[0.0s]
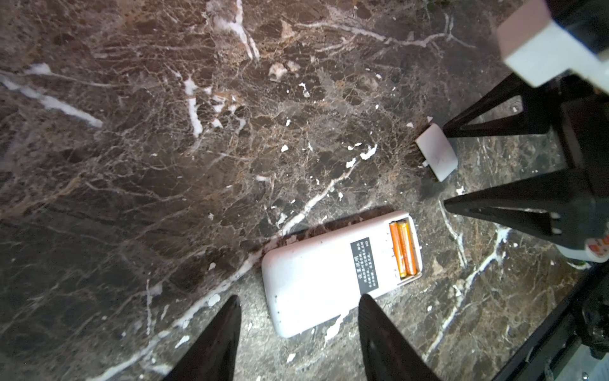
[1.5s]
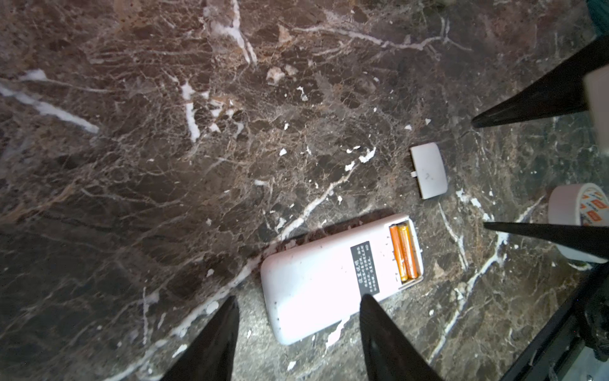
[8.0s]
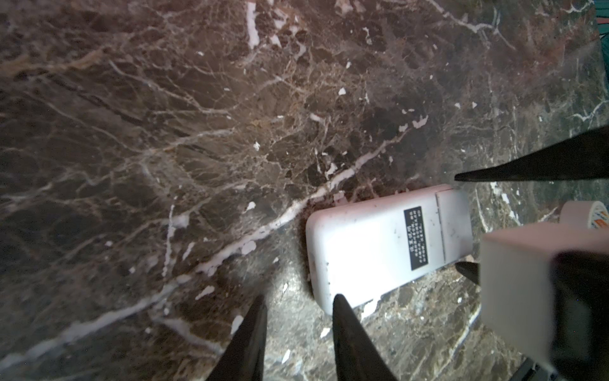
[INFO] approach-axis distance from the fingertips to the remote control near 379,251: 3.6 cm
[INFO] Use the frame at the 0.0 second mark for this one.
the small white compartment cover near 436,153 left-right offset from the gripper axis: 14.2 cm right
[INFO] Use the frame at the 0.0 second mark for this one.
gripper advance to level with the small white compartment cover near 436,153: 14.1 cm
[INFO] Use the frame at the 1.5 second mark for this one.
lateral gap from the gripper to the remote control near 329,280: 2.4 cm right
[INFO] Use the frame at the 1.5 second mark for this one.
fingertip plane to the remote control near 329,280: 4.4 cm
